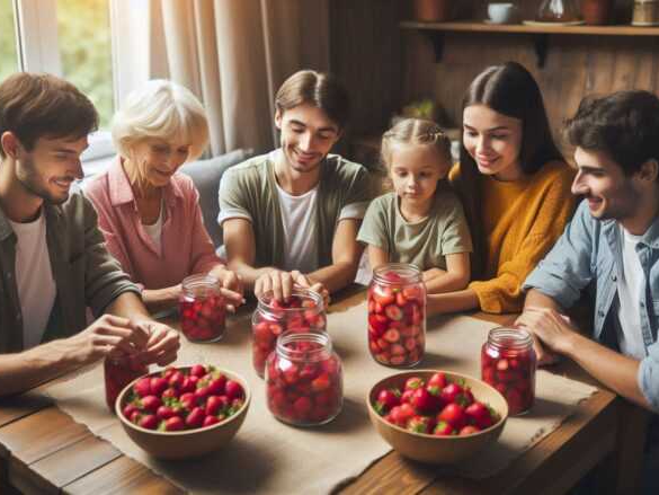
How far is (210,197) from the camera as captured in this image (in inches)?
105

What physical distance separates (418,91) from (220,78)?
1.22 metres

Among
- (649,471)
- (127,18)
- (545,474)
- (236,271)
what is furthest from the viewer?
(127,18)

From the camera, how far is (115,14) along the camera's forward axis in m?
2.85

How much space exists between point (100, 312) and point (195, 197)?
19.5 inches

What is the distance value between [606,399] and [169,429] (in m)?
0.76

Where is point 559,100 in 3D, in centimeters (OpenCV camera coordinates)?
(98, -63, 344)

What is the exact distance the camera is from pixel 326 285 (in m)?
1.91

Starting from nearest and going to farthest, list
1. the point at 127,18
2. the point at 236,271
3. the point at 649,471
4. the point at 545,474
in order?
the point at 545,474
the point at 649,471
the point at 236,271
the point at 127,18

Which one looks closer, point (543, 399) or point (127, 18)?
point (543, 399)

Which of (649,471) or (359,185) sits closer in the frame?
(649,471)

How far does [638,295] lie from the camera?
5.36 ft

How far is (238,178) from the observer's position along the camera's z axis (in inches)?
84.2

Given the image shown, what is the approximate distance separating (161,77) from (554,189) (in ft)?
5.39

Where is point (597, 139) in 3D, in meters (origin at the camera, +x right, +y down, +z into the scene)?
(0.51, -0.21, 1.54)

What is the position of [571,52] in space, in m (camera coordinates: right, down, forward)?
(1.01, -0.81, 3.36)

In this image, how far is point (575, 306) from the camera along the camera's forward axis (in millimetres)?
1827

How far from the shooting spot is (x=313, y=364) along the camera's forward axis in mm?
1274

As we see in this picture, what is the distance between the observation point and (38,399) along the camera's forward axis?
1.39 metres

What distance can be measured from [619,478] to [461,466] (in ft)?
1.57

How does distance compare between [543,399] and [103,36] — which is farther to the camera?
[103,36]

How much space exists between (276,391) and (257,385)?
0.15 meters

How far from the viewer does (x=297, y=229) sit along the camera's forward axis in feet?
7.20
